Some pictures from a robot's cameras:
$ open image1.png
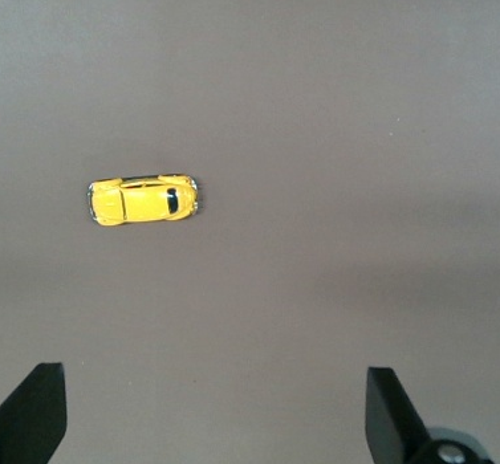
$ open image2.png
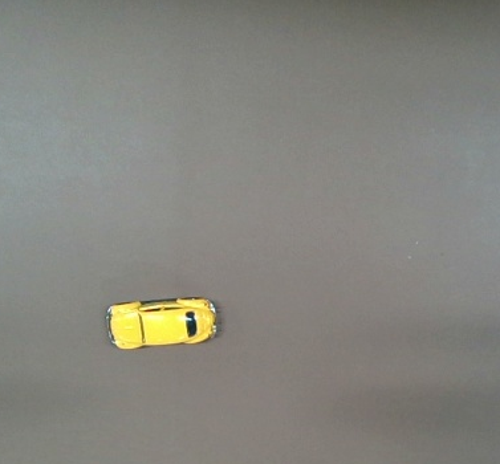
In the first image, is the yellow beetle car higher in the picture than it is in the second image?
Yes
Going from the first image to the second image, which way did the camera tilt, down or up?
Up
